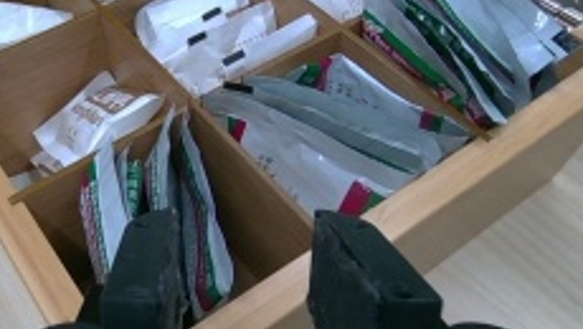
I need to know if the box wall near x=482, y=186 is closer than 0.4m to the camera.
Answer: Yep
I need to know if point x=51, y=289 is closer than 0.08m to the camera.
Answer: Nope
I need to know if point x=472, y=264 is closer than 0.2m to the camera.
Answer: Nope
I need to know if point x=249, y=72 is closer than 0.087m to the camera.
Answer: Nope
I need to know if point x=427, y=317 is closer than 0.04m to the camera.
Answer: Nope
